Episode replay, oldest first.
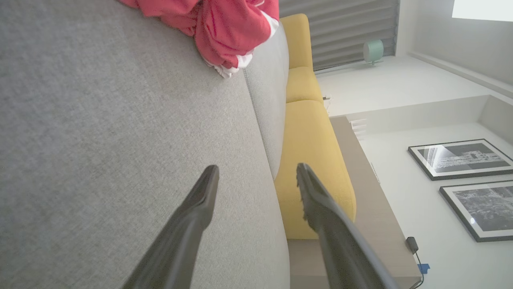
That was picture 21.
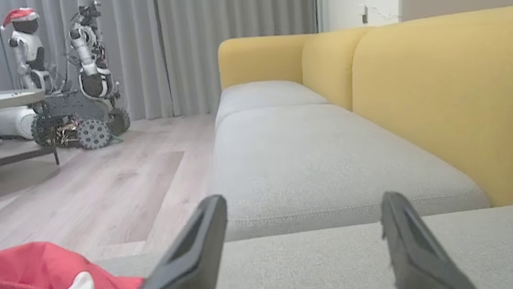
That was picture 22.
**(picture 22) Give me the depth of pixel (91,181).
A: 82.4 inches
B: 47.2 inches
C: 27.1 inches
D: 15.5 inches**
A

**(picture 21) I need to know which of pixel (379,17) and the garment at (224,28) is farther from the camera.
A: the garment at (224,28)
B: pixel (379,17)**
B

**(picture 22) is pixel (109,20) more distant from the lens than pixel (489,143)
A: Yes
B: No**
A

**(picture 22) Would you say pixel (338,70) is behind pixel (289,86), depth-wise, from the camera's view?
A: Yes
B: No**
B

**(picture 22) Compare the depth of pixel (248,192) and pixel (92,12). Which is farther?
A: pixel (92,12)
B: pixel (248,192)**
A

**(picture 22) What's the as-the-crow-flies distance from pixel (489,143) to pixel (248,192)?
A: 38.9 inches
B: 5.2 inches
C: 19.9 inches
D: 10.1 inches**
C

